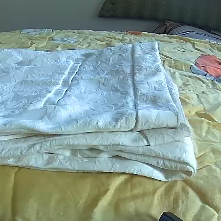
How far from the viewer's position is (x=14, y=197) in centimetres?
15.0

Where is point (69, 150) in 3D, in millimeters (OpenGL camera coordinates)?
(-30, -29, -176)

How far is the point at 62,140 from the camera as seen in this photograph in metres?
0.17

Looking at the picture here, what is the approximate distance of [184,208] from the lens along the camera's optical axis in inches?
6.06

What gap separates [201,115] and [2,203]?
0.731 ft

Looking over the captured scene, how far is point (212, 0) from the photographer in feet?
4.18

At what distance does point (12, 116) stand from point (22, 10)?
1.50 m

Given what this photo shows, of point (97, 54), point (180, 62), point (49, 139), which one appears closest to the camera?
point (49, 139)

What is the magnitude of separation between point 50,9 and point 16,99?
138.2 centimetres

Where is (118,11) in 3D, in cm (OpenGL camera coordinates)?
(5.7, 58.1, -137.9)

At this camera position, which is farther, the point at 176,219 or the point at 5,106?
the point at 5,106

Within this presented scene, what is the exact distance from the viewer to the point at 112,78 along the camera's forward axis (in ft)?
0.86

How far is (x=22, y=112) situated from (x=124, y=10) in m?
1.32

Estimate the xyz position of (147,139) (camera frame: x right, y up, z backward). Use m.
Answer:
(0.027, -0.021, -0.179)

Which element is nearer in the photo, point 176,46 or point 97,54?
point 97,54

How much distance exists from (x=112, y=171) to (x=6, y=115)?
0.10m

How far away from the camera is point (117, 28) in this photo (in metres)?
1.45

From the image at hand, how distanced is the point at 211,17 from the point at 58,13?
913 mm

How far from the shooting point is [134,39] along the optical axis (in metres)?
0.65

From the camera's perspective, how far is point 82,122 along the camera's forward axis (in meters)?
0.18

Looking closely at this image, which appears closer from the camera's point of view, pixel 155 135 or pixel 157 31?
pixel 155 135

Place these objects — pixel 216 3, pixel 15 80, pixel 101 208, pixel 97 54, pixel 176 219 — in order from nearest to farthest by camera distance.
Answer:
pixel 176 219, pixel 101 208, pixel 15 80, pixel 97 54, pixel 216 3

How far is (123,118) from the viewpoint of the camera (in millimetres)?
178
